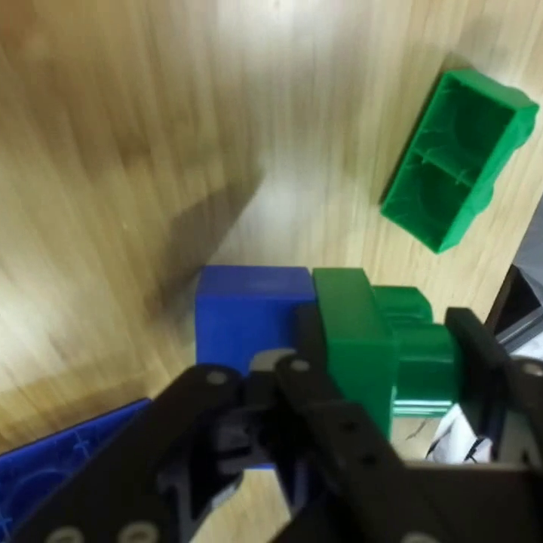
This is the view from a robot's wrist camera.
To pick up the green toy seen at x=476, y=125, how wide is it across? In millimetres, please.
Answer: about 33 millimetres
Figure out the length of the green toy seen at x=476, y=125. In millimetres, please.
Answer: about 63 millimetres
I want to know how far the small blue brick seen at x=251, y=296 is from the green toy seen at x=476, y=125. In millimetres, please.
Answer: about 102 millimetres
